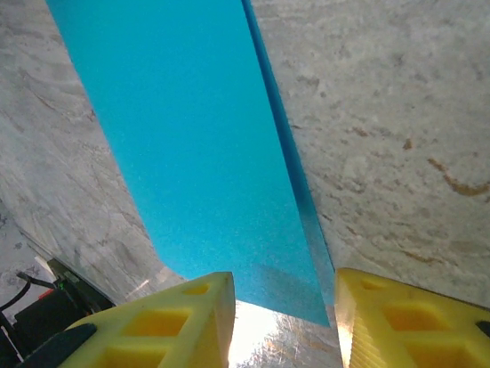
| TCP lateral offset to the blue paper at <149, 13> | left by 3.7 centimeters |
| Gripper-view vertical move to the blue paper at <149, 13> | up |
| the blue paper at <149, 13> distance to camera | 9.4 centimeters |
